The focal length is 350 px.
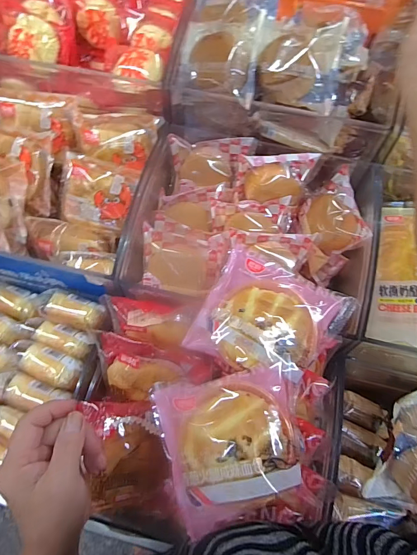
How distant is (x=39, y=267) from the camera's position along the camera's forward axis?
1.566ft

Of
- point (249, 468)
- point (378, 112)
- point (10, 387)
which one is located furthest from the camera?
point (378, 112)

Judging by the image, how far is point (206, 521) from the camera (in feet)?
1.03

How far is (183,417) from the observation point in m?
0.34

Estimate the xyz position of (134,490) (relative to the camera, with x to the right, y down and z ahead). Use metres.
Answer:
(-0.083, 0.240, 0.396)

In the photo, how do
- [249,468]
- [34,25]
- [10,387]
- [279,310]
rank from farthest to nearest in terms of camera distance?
[34,25] > [10,387] > [279,310] > [249,468]

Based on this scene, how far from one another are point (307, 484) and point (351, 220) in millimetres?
327

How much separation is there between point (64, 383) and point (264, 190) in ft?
1.18

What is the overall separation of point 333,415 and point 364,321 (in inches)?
4.66

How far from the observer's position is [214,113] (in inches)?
19.60

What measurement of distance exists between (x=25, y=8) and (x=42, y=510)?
24.91 inches

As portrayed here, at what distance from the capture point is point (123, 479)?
1.287ft

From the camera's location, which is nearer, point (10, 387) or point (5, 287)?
point (10, 387)

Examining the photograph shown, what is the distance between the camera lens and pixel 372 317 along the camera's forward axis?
43.0 centimetres

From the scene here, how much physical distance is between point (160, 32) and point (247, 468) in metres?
0.57

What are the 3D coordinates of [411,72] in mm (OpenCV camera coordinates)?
(204, -206, 354)

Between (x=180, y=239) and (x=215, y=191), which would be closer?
(x=180, y=239)

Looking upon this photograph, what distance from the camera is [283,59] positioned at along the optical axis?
0.42 metres

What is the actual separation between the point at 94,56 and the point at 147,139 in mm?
210

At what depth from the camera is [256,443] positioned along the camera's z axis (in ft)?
1.04

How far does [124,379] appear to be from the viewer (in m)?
0.43

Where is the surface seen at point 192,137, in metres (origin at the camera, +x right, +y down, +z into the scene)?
(-0.024, -0.216, 0.541)

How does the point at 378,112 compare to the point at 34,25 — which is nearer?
the point at 34,25
